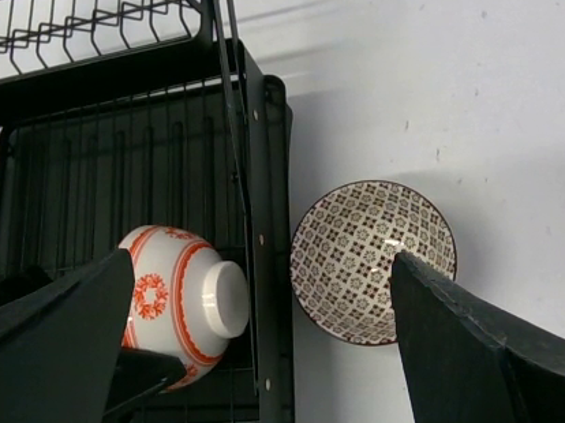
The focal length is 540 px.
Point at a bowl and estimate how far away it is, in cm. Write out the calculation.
Pixel: (191, 303)
Endpoints: (131, 347), (213, 249)
Size in the image = sqrt((213 - 131)^2 + (347 - 249)^2) = 128 px
Actual size ≈ 7.9 cm
Distance from the camera = focal length * actual size / size in the image = 540 * 7.9 / 128 = 33.3 cm
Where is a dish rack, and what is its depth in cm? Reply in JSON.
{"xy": [104, 94], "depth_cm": 46.0}
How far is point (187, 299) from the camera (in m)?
0.322
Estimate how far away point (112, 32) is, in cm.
58.2
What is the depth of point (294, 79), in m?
0.501
